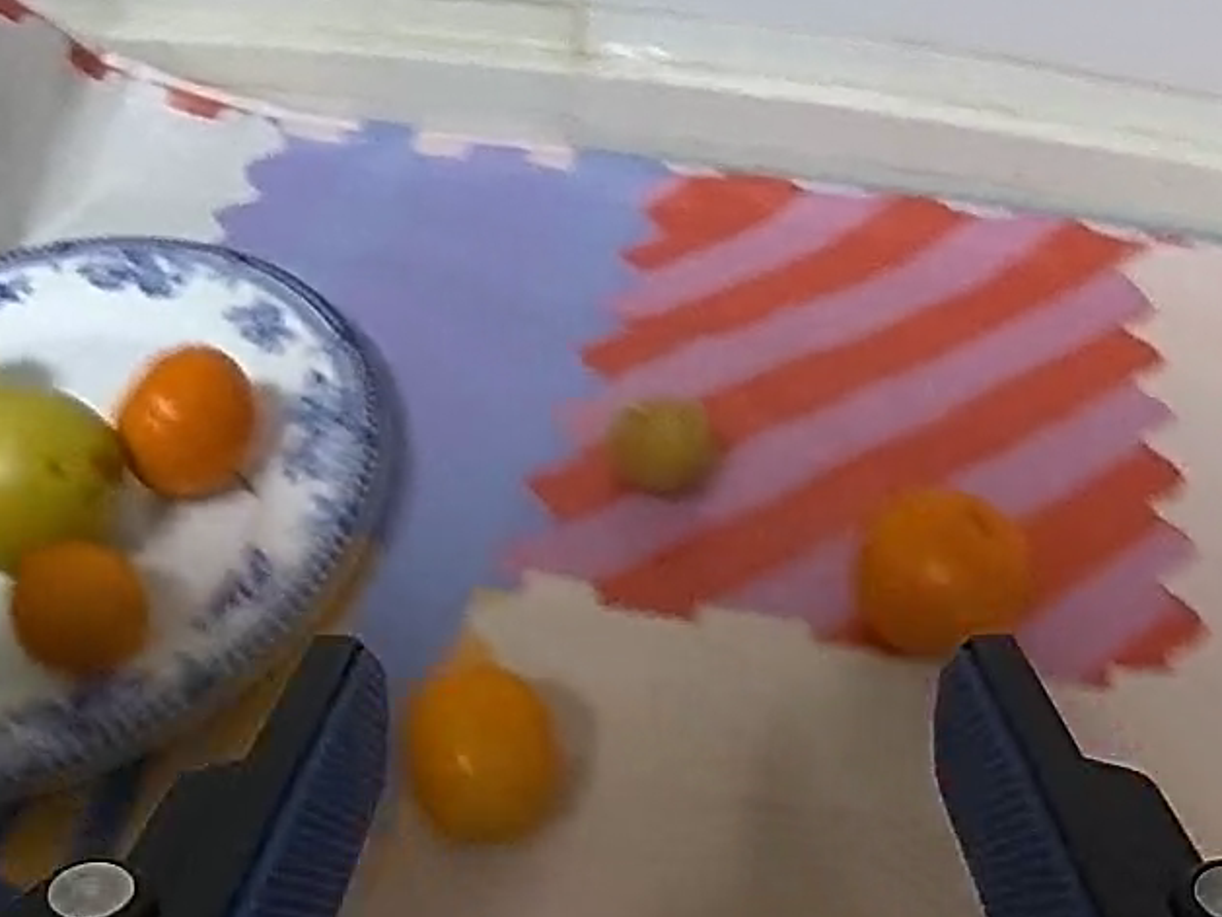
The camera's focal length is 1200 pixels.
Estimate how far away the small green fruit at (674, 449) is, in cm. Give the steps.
Real size ~ 3.2 cm
Endpoints: (604, 449), (724, 449)
Size in pixels = 724 - 604 = 120 px
Depth = focal length * real size / size in pixels = 1200 * 3.2 / 120 = 32.0 cm
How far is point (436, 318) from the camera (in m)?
0.379
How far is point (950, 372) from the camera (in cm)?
36.5
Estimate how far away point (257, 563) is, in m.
0.286
